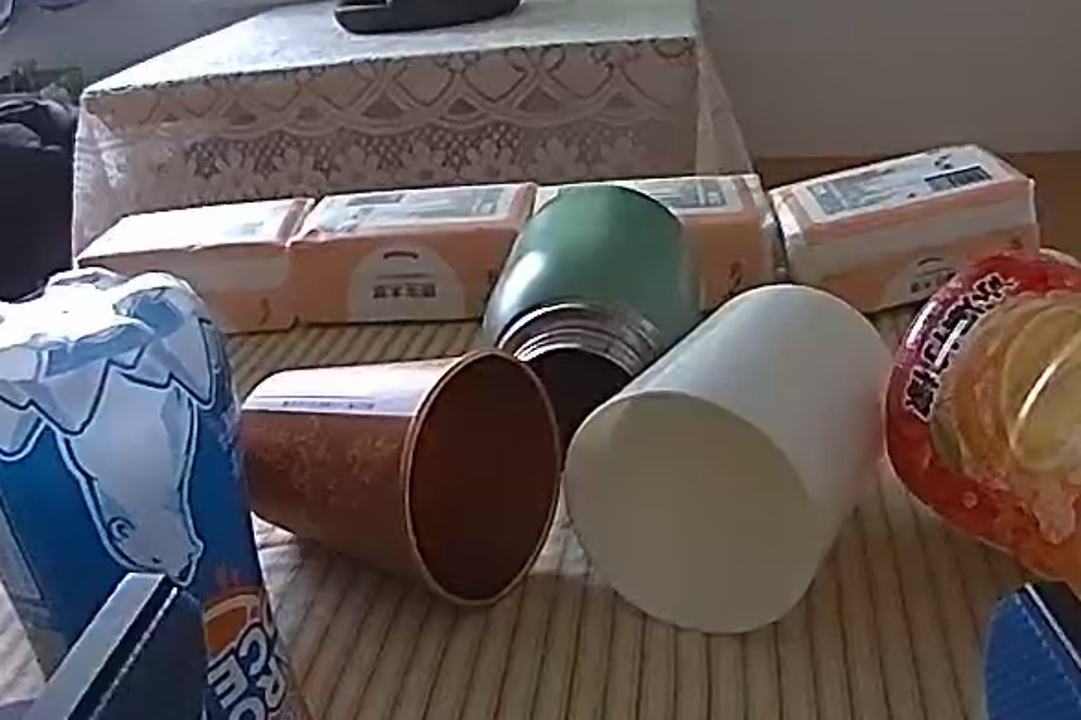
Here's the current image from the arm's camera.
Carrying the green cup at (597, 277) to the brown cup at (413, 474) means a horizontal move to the left in the frame.
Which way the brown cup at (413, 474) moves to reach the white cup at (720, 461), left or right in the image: right.
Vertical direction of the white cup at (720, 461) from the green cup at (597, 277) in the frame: down
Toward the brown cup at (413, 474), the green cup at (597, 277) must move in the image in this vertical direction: down.
